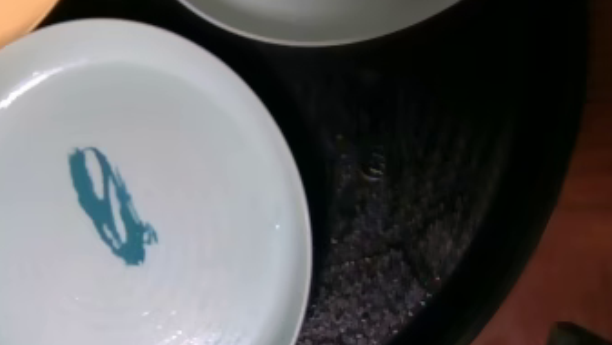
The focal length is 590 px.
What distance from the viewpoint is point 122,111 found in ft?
0.83

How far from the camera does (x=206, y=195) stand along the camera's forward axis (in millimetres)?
247

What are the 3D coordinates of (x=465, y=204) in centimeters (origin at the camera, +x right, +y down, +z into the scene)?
(6.0, 1.2, 23.4)

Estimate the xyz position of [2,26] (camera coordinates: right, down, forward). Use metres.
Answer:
(-0.143, -0.069, 0.262)

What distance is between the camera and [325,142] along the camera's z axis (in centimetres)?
24.5

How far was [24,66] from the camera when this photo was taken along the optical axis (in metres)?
0.25

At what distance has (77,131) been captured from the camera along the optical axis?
257 mm

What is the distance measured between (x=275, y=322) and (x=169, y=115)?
0.320ft

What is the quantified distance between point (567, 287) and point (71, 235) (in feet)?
0.67

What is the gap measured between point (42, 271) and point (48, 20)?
0.12 meters

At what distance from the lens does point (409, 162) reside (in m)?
0.24

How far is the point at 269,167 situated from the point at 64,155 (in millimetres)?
97

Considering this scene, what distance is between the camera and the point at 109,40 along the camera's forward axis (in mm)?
248

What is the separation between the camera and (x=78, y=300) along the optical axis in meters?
0.26

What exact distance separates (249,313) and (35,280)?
0.337 ft

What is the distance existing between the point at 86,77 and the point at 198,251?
9.4 centimetres

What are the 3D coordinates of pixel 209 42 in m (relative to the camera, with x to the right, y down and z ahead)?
(-0.043, -0.057, 0.254)

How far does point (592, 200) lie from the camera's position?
0.759ft
